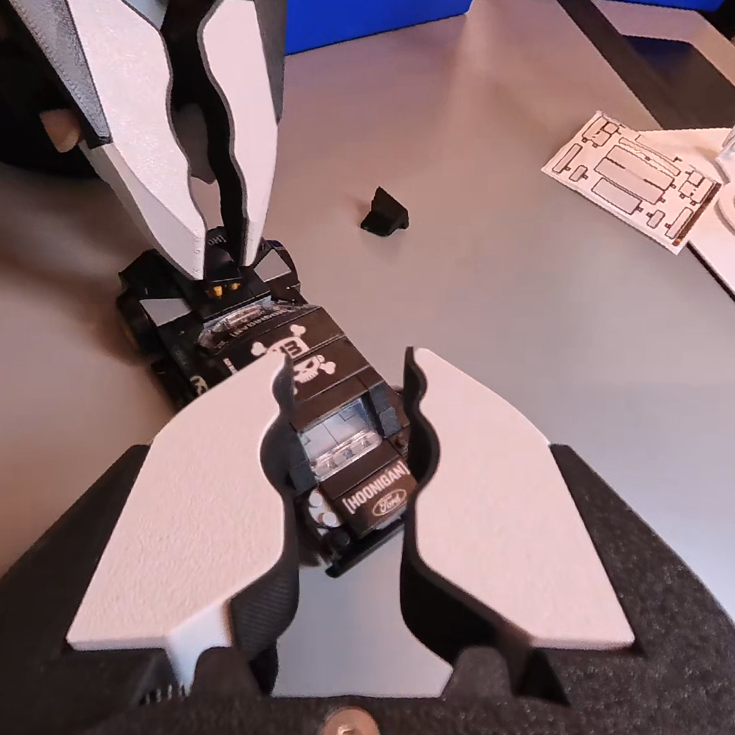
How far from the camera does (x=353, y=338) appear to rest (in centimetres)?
25.0

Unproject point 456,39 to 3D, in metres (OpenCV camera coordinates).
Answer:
(0.077, -0.287, 0.457)

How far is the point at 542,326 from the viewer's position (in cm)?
28.1

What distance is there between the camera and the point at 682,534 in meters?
0.23

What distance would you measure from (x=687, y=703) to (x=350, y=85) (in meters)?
0.41

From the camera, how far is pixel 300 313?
19.9 centimetres

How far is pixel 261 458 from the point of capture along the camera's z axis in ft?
0.30

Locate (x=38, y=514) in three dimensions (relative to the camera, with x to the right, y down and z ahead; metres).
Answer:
(-0.120, 0.053, 0.176)

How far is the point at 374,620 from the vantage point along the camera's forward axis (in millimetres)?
179

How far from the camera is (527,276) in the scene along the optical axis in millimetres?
302

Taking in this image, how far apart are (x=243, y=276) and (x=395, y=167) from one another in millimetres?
164

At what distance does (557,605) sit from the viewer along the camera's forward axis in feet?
0.22

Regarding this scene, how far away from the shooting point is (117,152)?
0.16 metres

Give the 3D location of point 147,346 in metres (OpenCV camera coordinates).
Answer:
(-0.095, -0.009, 0.214)
